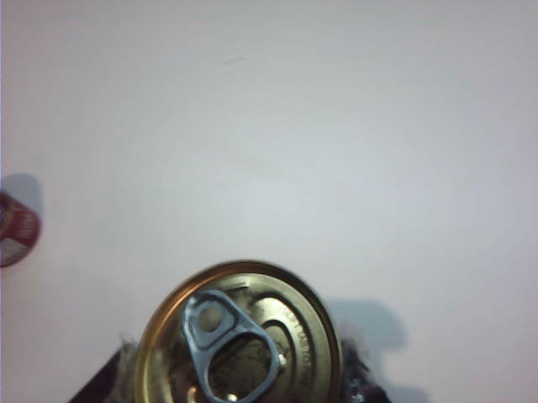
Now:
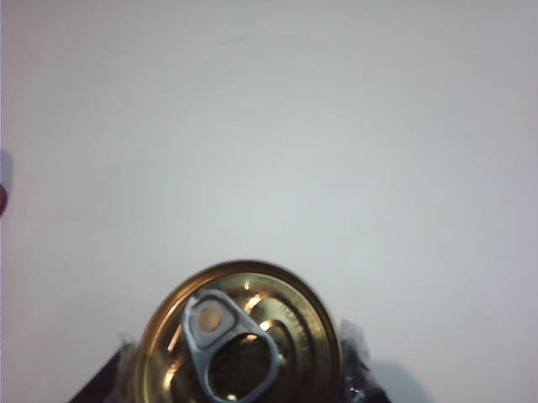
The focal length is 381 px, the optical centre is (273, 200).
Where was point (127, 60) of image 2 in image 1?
[135, 76]
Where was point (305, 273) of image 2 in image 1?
hidden
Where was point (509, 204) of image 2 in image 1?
[476, 233]
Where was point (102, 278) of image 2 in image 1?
[136, 297]
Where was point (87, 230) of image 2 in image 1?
[118, 253]
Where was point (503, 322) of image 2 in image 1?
[462, 338]
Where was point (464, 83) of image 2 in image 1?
[447, 110]
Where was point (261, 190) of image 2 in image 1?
[267, 216]
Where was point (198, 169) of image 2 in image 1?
[210, 194]
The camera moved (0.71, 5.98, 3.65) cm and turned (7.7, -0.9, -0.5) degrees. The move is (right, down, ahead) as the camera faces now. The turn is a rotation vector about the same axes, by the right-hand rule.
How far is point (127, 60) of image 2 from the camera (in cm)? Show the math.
Same point in image 1: (135, 76)
Lens distortion: small
Without the rotation = (135, 76) rotated by (-7.7, 0.9, 0.5) degrees = (147, 130)
Shift in y = 130 - 60 = 70 px
Pixels from centre = 130 - 200 = -70 px
Depth = (focal length · move down - pixels from centre · move ahead) / shift = (381 · 5.98 - (-70) · 3.65) / 70 = (2278.38 - (-255.5)) / 70 = 2533.88 / 70 = 36.2 cm
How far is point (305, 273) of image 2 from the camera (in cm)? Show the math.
Same point in image 1: hidden, so can't triangulate
Depth by eye ≈ 22.1 cm
